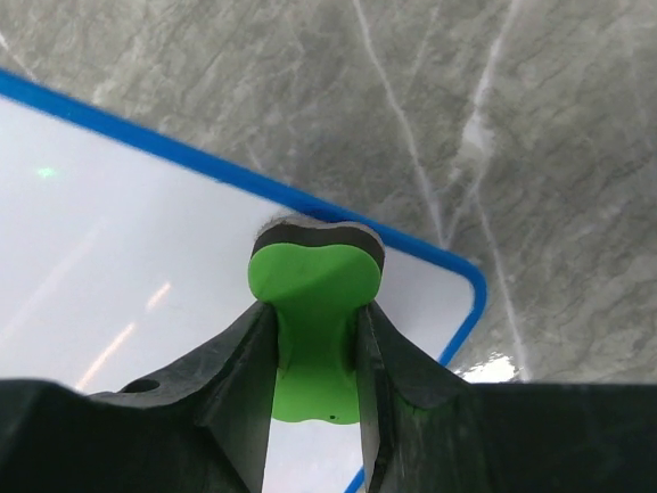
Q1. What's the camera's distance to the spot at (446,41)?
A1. 7.5 inches

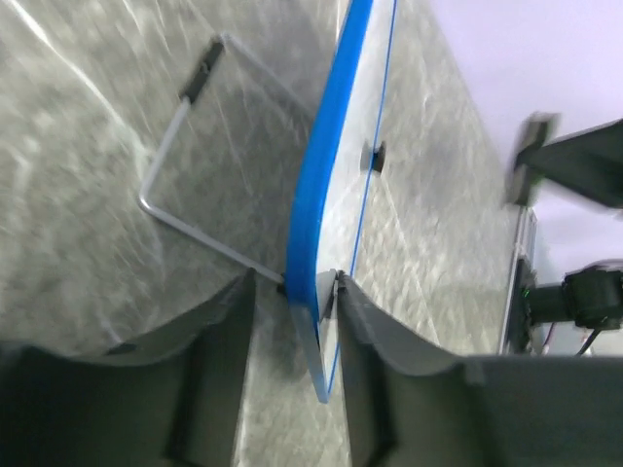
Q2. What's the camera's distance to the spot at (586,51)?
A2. 24.4 inches

